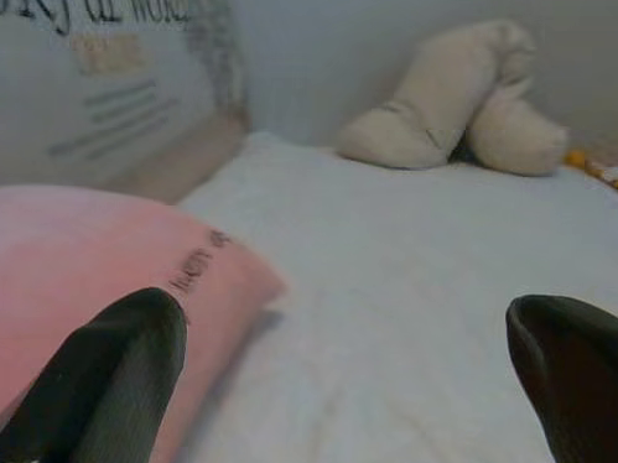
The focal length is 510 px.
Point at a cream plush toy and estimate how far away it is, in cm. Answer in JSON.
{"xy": [465, 83], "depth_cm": 100.3}
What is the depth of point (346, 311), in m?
0.491
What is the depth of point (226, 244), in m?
0.379
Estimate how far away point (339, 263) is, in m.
0.591
